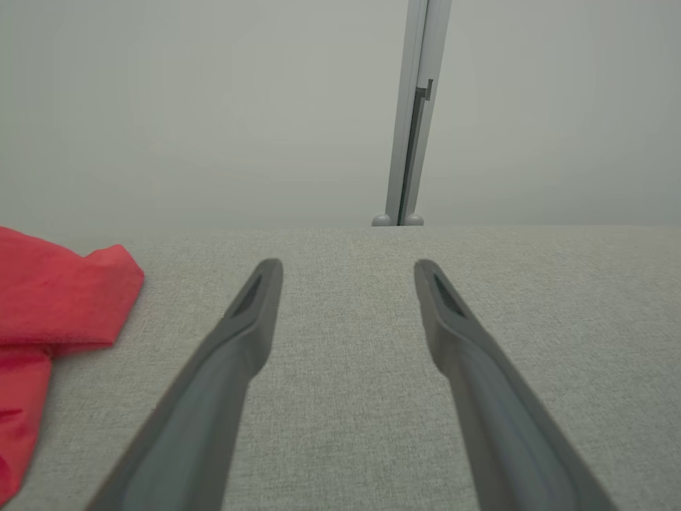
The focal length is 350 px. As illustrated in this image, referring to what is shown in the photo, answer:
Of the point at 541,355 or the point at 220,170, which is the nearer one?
the point at 541,355

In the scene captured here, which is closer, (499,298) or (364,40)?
(499,298)

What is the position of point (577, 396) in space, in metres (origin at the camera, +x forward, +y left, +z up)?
(0.219, -0.155, -0.093)

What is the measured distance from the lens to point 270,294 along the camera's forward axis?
93 millimetres

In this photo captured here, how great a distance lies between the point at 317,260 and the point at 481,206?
50.9 centimetres

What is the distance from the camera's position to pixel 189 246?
0.386 meters

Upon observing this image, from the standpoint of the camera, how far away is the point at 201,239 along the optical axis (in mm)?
406

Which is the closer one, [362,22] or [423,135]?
[362,22]

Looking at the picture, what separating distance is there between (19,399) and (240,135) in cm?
51.2

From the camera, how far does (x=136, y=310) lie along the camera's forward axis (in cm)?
28.9

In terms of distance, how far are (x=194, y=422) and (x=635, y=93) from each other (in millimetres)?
869

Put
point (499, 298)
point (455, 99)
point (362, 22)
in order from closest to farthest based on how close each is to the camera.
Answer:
1. point (499, 298)
2. point (362, 22)
3. point (455, 99)

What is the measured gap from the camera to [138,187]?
65.4cm

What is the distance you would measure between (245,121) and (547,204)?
0.642 meters

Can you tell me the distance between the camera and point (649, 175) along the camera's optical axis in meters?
0.702

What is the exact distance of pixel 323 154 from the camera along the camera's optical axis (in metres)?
0.645

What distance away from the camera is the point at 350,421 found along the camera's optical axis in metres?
0.208

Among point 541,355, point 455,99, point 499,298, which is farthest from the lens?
point 455,99

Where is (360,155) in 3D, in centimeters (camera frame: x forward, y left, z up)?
(65.2, -3.6, 18.8)

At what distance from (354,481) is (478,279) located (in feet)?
0.699

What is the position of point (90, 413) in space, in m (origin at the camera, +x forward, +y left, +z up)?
(0.213, 0.150, -0.095)

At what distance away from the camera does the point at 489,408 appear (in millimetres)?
63

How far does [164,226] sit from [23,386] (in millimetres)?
544
